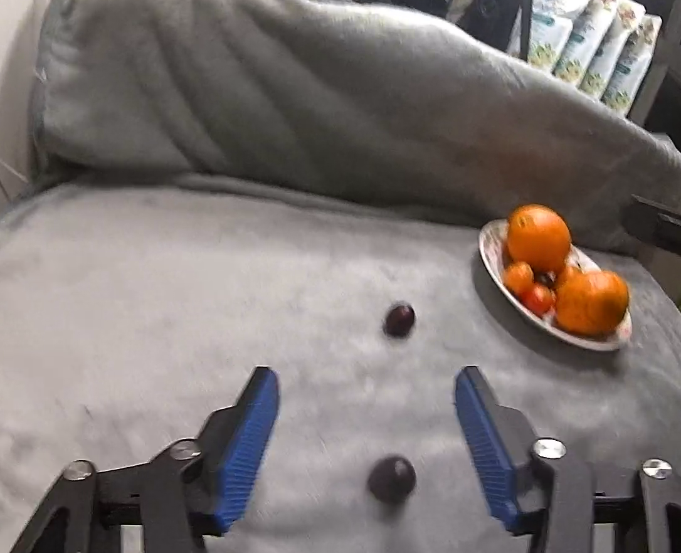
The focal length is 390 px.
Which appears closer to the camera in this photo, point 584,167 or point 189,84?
point 189,84

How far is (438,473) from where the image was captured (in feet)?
0.621

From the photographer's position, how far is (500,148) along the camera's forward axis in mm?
347

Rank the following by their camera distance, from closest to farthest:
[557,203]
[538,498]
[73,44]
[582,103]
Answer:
[538,498], [73,44], [582,103], [557,203]

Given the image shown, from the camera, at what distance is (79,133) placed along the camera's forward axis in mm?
263

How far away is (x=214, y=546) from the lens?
13.5 centimetres

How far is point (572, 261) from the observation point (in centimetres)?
38.0

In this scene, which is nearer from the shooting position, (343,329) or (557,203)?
(343,329)

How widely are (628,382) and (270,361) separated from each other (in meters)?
0.313

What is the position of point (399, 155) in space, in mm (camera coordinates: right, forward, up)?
(54, 343, 112)

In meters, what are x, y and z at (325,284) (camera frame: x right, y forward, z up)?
(-0.012, 0.291, -0.006)

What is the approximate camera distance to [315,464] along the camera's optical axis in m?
0.182

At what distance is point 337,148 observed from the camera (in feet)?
1.100

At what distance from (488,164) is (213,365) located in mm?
313

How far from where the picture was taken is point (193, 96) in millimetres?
293

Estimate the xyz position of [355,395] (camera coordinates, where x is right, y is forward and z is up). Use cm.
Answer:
(0.9, 22.3, -7.1)

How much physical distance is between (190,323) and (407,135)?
9.52 inches

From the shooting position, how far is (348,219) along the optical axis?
0.369 m

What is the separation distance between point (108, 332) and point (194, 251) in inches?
3.87

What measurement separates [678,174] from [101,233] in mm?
724

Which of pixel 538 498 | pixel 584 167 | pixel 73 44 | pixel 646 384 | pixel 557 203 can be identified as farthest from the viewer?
pixel 557 203

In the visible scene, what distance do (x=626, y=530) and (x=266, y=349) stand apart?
210mm

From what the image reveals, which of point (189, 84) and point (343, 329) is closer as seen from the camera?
point (343, 329)
